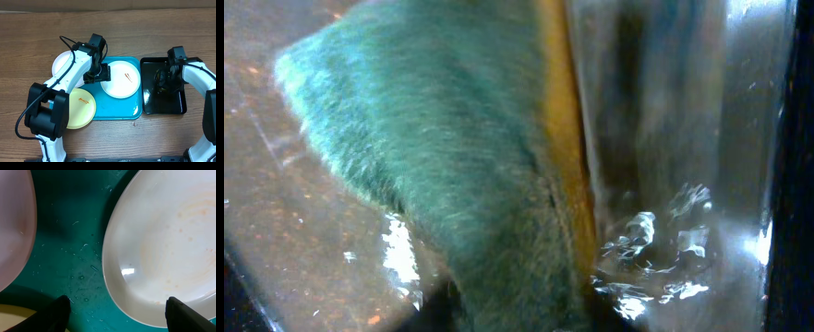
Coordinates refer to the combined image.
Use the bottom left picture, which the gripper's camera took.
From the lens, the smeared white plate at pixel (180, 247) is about 0.137 m away.
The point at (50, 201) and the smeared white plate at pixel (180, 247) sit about 0.120 m from each other.
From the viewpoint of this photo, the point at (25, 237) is 0.114 m away.
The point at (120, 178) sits 0.108 m from the camera.
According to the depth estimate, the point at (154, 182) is 0.109 m from the camera.
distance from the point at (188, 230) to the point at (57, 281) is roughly 0.131 m
